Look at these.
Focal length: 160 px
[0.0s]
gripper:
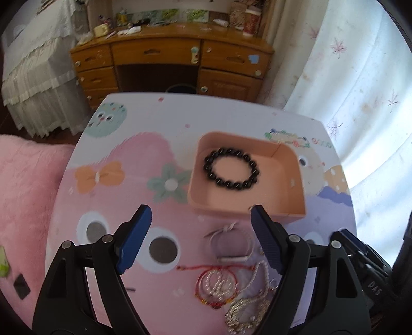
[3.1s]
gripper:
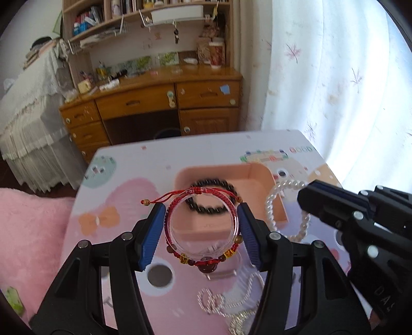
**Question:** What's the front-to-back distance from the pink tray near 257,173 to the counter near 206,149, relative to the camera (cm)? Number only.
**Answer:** 10.1

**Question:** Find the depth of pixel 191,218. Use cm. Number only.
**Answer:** 26.8

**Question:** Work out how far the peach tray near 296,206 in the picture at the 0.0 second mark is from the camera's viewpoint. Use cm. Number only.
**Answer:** 21.9

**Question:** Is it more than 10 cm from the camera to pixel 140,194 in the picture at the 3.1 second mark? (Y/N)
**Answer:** Y

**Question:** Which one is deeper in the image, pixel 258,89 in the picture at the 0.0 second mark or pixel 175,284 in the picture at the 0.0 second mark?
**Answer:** pixel 258,89 in the picture at the 0.0 second mark

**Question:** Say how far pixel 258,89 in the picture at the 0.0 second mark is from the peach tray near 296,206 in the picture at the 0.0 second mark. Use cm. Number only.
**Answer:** 74.6

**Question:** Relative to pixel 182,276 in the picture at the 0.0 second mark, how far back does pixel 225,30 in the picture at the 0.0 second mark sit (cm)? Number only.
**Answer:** 52.1

